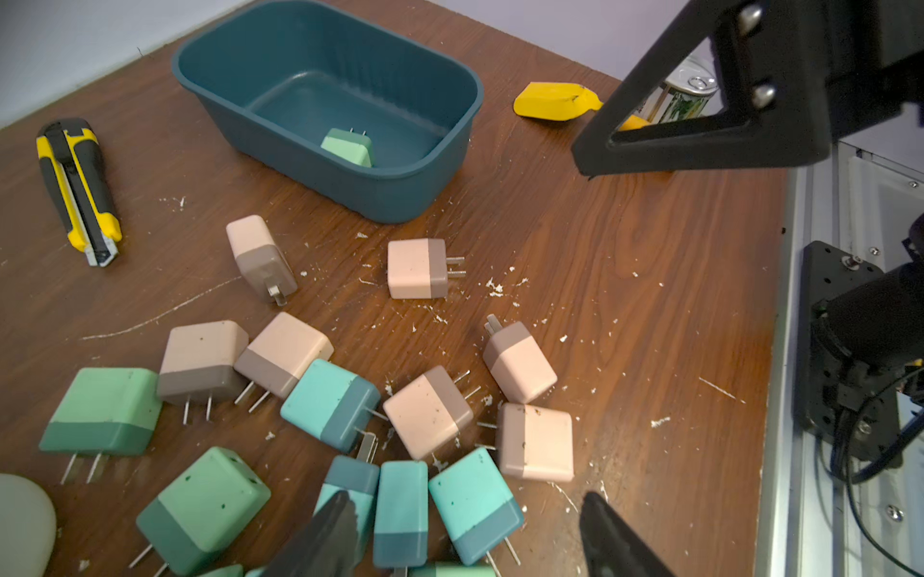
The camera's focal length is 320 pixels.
1. 9.9 centimeters forward along the gripper axis — would that still leave it short of the dark teal box at (391, 195)?
yes
2. Operator question: is the dark teal box at (391, 195) on the right of the gripper?
no
3. What's the image-vertical offset of the dark teal box at (391, 195) from the gripper's line in the wrist camera? [cm] Count down as positive.
-5.0
